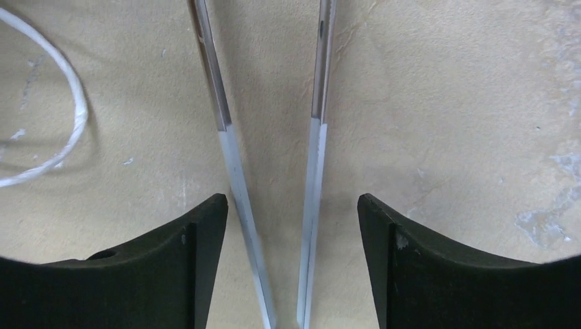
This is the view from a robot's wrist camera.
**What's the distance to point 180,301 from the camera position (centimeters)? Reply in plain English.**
The distance from the camera to point 180,301 is 8.9 cm.

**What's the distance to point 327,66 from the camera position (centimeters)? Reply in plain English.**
The distance from the camera to point 327,66 is 14.3 cm.

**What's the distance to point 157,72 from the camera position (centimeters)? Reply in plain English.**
The distance from the camera to point 157,72 is 14.2 cm.

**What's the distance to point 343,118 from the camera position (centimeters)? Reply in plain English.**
The distance from the camera to point 343,118 is 15.0 cm.

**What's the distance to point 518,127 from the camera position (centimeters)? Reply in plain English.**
The distance from the camera to point 518,127 is 15.3 cm.

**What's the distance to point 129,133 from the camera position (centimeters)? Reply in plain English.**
The distance from the camera to point 129,133 is 15.0 cm.

